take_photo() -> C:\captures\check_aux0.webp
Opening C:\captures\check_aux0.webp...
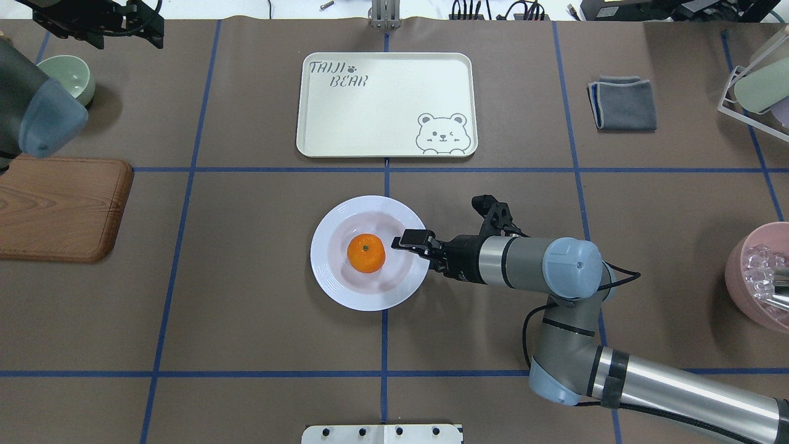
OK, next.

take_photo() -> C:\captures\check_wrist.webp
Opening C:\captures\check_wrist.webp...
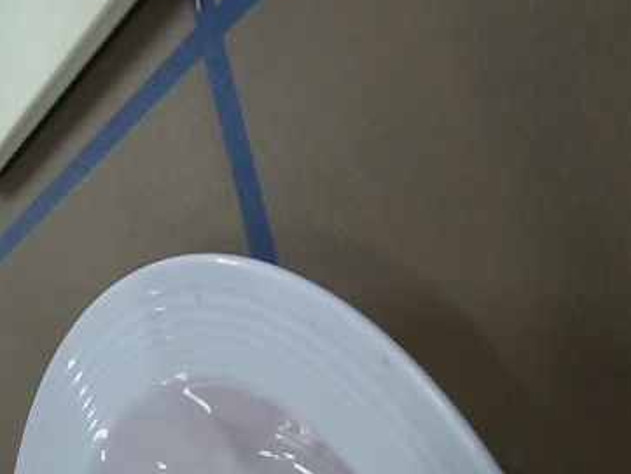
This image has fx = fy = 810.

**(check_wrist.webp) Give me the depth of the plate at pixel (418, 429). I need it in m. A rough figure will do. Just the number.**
0.15

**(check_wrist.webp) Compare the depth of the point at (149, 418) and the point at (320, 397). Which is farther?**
point at (149, 418)

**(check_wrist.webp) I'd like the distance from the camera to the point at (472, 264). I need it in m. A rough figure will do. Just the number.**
0.18

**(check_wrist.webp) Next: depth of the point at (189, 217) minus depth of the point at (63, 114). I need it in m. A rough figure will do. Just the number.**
-0.06

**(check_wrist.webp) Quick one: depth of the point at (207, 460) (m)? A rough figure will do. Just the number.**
0.21

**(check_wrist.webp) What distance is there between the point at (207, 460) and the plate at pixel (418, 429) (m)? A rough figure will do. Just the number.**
0.09

